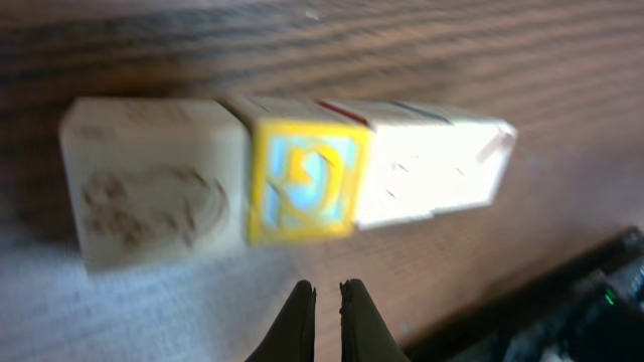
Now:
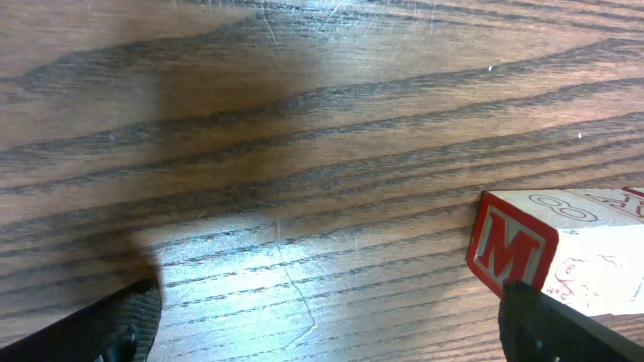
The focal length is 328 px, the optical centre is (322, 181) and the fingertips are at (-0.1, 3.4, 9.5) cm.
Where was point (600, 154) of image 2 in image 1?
[344, 41]
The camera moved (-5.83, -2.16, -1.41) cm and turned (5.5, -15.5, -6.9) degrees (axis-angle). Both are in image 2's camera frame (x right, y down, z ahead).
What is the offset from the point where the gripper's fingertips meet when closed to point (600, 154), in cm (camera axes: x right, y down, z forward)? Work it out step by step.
In image 1: (344, 41)
Lens distortion: small
Without the rotation = (344, 41) rotated by (-5.5, 15.5, 6.9) degrees = (450, 79)
Parallax in x = 450 - 600 = -150 px
Pixels from centre = 450 - 322 = 128 px
Depth = (focal length · move right - pixels from centre · move ahead) / parallax = (328 · (-5.83) - 128 · (-1.41)) / (-150) = (-1912.24 - (-180.48)) / (-150) = -1731.76 / (-150) = 11.5 cm
Right of the camera ≈ 9.9 cm
Down from the camera ≈ -1.0 cm
From the fingertips = (right, down, depth) - fingertips = (9.9, -1.0, 11.5) - (-0.1, 3.4, 9.5) = (10.0, -4.4, 2.0) cm
Would closing now pinch that exact spot? no
